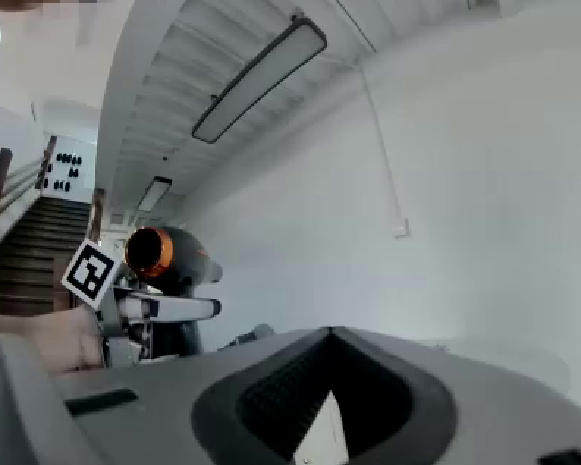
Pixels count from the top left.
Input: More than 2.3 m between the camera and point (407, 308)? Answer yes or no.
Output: no
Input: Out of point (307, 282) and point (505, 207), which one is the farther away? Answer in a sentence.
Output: In terms of distance to the camera, between point (307, 282) and point (505, 207) the larger belongs to point (307, 282).
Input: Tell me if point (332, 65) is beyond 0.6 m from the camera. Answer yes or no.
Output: yes
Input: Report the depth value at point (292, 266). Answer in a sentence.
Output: Relative to the camera, point (292, 266) sits at a depth of 1.51 m.
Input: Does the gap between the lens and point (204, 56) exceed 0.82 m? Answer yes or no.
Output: yes
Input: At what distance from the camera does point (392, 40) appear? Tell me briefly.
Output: Along the camera's viewing axis, point (392, 40) is 1.06 m out.
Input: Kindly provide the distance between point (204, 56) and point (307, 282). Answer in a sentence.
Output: A straight line from point (204, 56) to point (307, 282) would be 1.64 m long.
